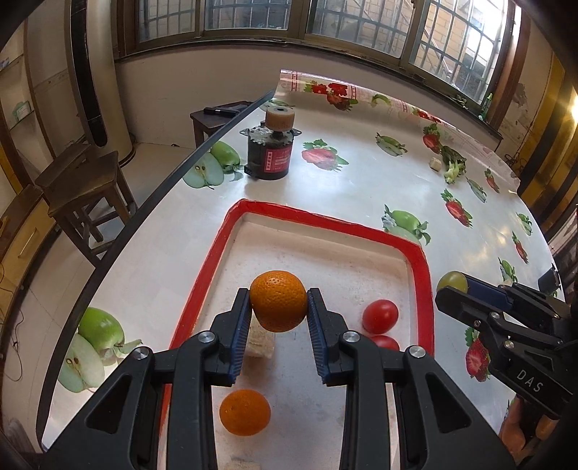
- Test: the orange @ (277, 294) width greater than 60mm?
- no
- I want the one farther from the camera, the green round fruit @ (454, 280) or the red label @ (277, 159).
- the red label
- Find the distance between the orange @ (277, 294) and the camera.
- 106mm
